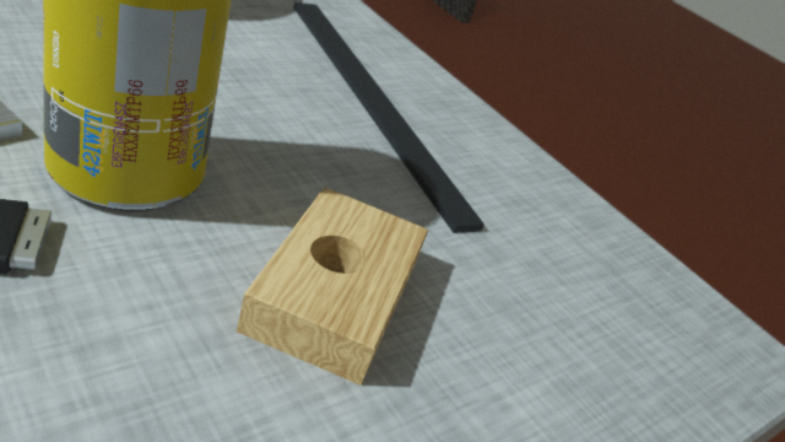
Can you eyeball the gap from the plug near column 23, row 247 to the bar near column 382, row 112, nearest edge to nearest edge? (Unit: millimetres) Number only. 175
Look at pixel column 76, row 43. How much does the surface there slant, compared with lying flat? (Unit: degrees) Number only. 90
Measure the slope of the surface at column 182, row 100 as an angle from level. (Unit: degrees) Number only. 90
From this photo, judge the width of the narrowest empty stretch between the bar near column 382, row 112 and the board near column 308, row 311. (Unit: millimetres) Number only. 35
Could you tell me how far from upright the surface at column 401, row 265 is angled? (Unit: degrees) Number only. 90
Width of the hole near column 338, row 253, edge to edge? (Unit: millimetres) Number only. 23
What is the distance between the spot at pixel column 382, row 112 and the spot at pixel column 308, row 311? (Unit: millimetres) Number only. 194
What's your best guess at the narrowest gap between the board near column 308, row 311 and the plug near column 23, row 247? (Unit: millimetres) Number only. 74
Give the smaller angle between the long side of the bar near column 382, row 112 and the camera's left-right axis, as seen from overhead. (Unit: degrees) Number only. 66
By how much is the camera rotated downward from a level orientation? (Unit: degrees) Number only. 35
